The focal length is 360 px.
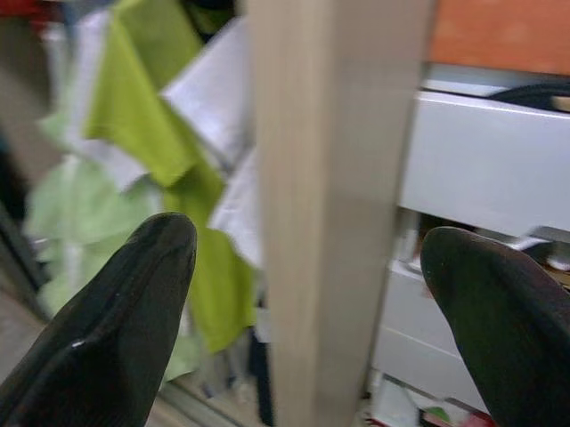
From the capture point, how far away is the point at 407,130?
353 mm

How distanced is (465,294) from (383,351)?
0.621 m

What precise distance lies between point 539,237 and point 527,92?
0.504 feet

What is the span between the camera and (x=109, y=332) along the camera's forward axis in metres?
0.058

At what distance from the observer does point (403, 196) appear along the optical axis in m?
0.425

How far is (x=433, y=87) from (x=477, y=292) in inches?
13.30

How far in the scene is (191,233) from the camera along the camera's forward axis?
0.312ft

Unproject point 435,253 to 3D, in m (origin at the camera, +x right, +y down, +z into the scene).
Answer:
(0.040, 0.010, 0.098)

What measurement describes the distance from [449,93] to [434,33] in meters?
0.061

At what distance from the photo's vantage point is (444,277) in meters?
0.092

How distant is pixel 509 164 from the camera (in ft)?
1.142

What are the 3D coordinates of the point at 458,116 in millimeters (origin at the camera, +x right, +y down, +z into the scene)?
(164, -96, 345)

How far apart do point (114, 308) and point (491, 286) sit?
0.232ft

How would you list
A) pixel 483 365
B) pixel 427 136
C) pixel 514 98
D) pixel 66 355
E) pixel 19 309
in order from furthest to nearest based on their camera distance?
1. pixel 19 309
2. pixel 427 136
3. pixel 514 98
4. pixel 483 365
5. pixel 66 355

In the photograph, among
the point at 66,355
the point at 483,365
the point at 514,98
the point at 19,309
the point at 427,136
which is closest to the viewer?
the point at 66,355

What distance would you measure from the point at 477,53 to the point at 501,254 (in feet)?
1.062

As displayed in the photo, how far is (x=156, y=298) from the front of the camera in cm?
7.1

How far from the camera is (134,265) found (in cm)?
6.9

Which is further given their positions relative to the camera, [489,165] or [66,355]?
[489,165]

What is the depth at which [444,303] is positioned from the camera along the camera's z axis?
0.303 feet

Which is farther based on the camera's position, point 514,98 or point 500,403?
point 514,98

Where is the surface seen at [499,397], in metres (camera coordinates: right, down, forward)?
(0.042, 0.035, 0.071)

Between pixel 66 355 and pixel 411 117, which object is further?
pixel 411 117
